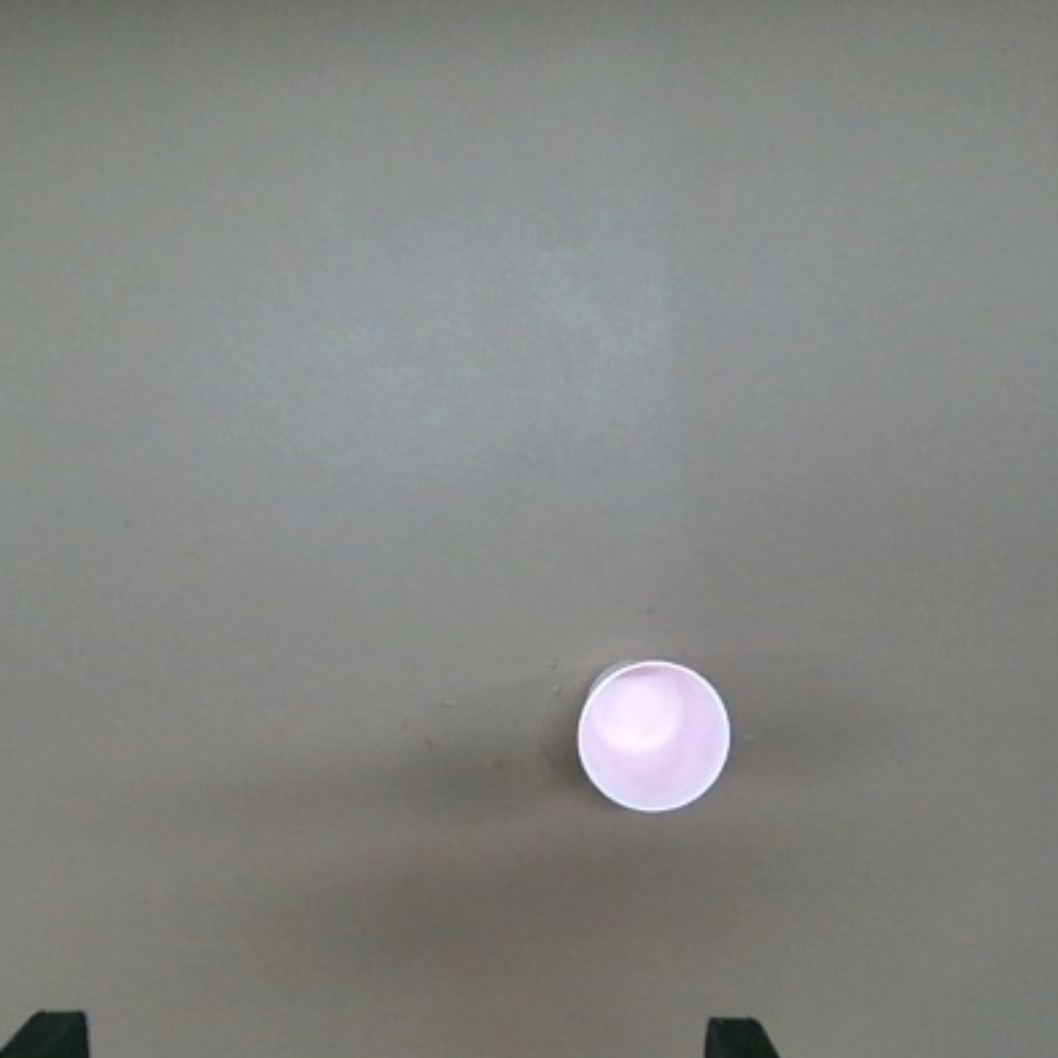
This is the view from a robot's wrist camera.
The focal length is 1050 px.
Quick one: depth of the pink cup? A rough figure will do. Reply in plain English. Looking through the camera, the pink cup is about 593 millimetres away.
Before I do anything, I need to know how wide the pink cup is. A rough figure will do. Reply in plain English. A gripper closing on the pink cup needs an opening of about 81 millimetres.
